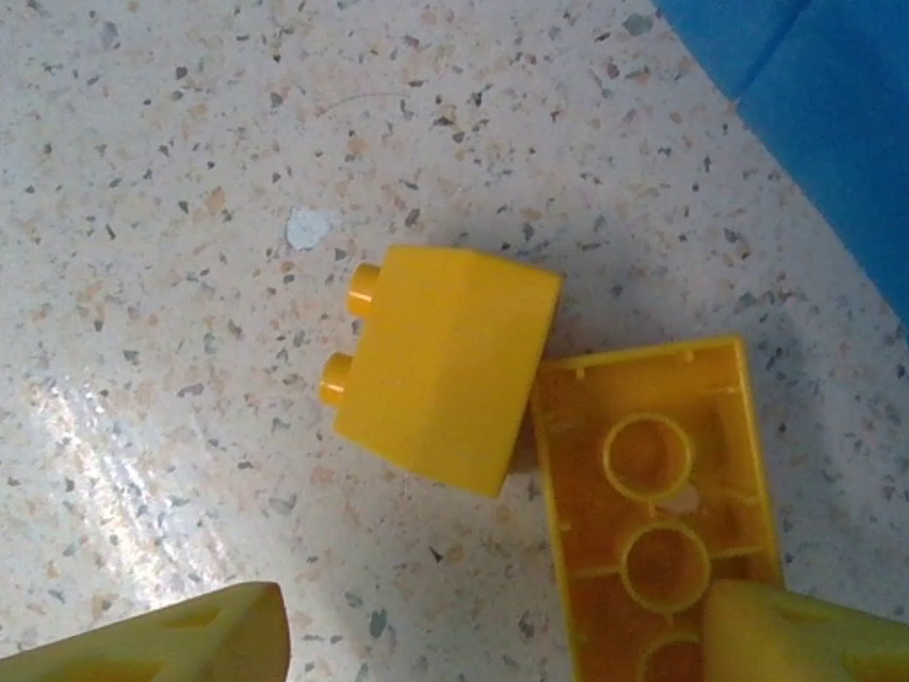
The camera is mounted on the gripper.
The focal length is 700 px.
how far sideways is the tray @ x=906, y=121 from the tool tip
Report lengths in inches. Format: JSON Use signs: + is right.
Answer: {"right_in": 1.7}
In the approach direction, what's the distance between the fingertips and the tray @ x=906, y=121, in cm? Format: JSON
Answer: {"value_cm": 0.7}
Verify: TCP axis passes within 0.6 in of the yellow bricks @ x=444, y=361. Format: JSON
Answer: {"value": false}
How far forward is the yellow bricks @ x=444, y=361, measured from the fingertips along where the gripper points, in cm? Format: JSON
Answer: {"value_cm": 1.8}
